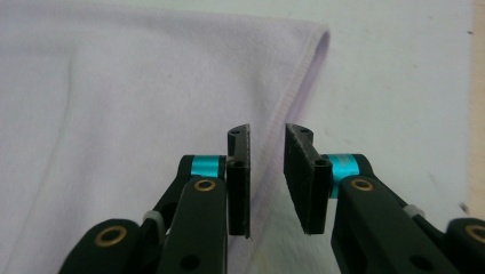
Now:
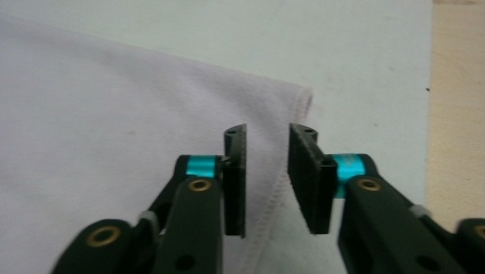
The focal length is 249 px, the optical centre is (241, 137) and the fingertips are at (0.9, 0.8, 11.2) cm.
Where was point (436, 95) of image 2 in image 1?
[478, 40]
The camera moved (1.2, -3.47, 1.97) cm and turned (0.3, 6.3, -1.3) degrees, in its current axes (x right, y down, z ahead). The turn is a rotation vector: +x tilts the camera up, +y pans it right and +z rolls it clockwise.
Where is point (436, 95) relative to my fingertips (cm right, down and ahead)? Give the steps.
In image 1: (478, 40)
Lens distortion: small
Without the rotation = (478, 40) rotated by (-0.3, -6.3, 1.3) degrees = (432, 55)
Disparity in y = 55 − 95 = -40 px
Pixels from centre = 55 − 137 = -82 px
Depth = (focal length × move down − pixels from centre × move ahead) / disparity = (249 × (-3.47) − (-82) × 1.97) / (-40) = (-864.03 − (-161.54)) / (-40) = -702.49 / (-40) = 17.6 cm
Right of the camera = (x − centre x) × depth / focal length = (436 − 241) × 17.6 / 249 = 13.8 cm
Down from the camera = (y − centre y) × depth / focal length = (95 − 137) × 17.6 / 249 = -3.0 cm
Offset = (right, down, depth) − fingertips = (13.8, -3.0, 17.6) − (0.9, 0.8, 11.2) = (12.9, -3.8, 6.4) cm
Is that point where the fingertips would close? no
